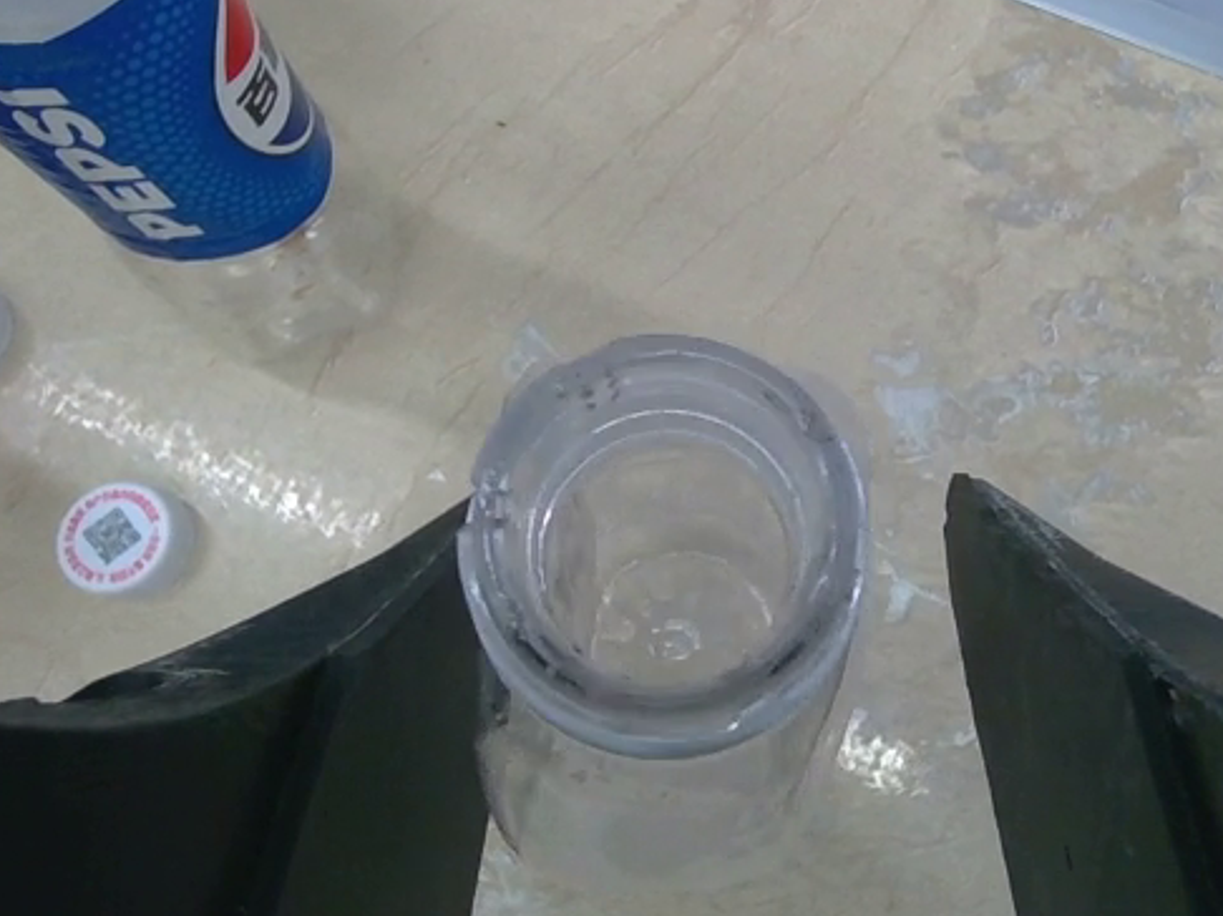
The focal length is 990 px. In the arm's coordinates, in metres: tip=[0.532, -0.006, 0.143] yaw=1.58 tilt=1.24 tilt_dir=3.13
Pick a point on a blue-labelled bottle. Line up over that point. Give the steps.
Blue-labelled bottle: at (91, 33)
Spot straight below the gripper: (714, 615)
Error right in the image ≈ -0.102 m
Error up in the image ≈ 0.069 m
Image right, in the arm's axes = (cos(yaw), sin(yaw)) = (cos(1.58), sin(1.58)) = (-0.009, 1.000)
Image up, in the arm's axes = (-sin(yaw), cos(yaw)) = (-1.000, -0.009)
Move = error right × image right + error up × image up = -0.102 × (-0.009, 1.000) + 0.069 × (-1.000, -0.009) = (-0.068, -0.103) m
Target = tip + move = (0.532, -0.006) + (-0.068, -0.103) = (0.464, -0.109) m
Length of the move = √((-0.068)² + (-0.103)²) = 0.123 m
Lined up before the move (within 0.02 m)? 0.123 ≥ 0.02, so no
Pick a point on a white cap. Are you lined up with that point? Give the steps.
White cap: at (127, 542)
Spot straight below the gripper: (714, 615)
Error right in the image ≈ -0.151 m
Error up in the image ≈ 0.015 m
Image right, in the arm's axes = (cos(yaw), sin(yaw)) = (cos(1.58), sin(1.58)) = (-0.009, 1.000)
Image up, in the arm's axes = (-sin(yaw), cos(yaw)) = (-1.000, -0.009)
Move = error right × image right + error up × image up = -0.151 × (-0.009, 1.000) + 0.015 × (-1.000, -0.009) = (-0.014, -0.151) m
Target = tip + move = (0.532, -0.006) + (-0.014, -0.151) = (0.518, -0.157) m
Length of the move = √((-0.014)² + (-0.151)²) = 0.152 m
Lined up (within 0.02 m)? 0.152 ≥ 0.02, so no
